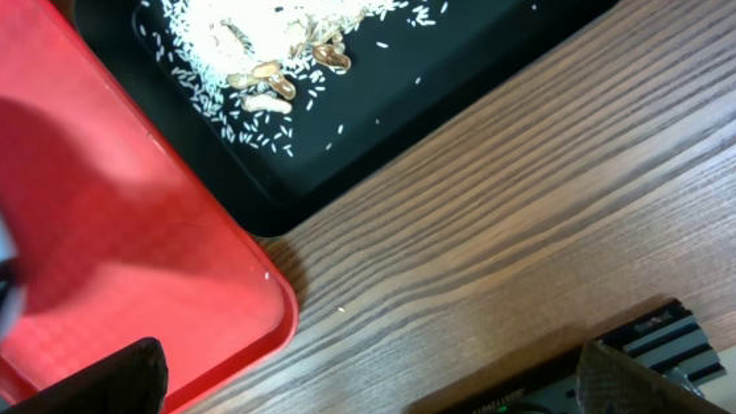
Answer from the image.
- distance camera to the point at x=174, y=292: 350 mm.
- the point at x=78, y=53 range from camera: 292 mm.
- the point at x=677, y=216 z distance from camera: 291 mm.
- the point at x=191, y=157 distance from lens: 293 mm.
- estimated depth of the point at x=99, y=251: 344 mm.
- the point at x=174, y=292 to the point at x=78, y=53 dist: 189 mm.
- camera-to-point at x=488, y=251 distance: 313 mm.
- the point at x=94, y=160 ↔ the point at x=191, y=157 distance: 88 mm.
